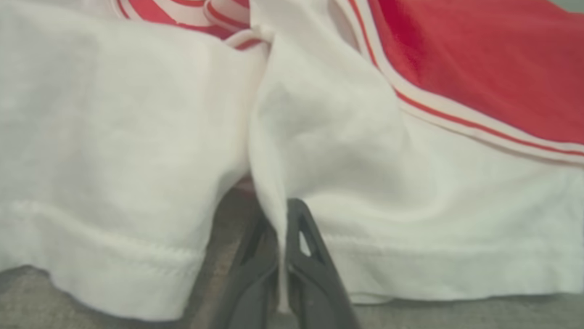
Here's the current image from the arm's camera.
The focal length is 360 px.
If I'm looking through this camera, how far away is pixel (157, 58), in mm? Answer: Close to 98 mm.
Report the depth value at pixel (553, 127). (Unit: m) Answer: Estimated at 0.154 m.
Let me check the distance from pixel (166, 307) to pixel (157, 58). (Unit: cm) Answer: Roughly 6.6 cm.
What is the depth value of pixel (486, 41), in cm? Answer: Roughly 16.9 cm from the viewpoint.
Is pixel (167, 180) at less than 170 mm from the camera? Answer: Yes
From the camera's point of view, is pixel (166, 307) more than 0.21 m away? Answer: No
